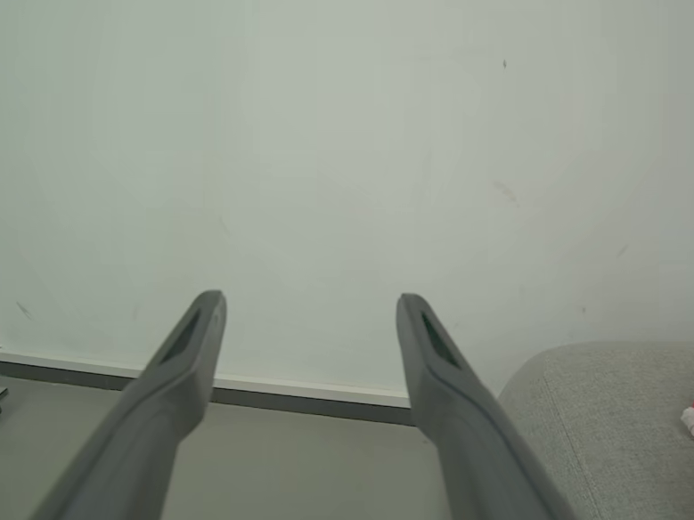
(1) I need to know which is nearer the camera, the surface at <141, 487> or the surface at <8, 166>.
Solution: surface at <141, 487>
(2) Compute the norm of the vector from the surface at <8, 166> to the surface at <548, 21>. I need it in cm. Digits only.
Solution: 86.5
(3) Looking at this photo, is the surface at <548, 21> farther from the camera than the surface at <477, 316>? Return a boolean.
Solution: False
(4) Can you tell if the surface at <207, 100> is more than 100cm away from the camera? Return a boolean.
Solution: False
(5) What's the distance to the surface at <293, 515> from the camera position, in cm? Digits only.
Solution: 63.3
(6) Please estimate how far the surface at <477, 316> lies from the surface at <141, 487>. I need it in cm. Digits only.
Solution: 68.8
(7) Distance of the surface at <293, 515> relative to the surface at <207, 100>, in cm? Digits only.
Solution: 63.2
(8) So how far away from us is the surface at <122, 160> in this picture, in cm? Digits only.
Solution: 68.8
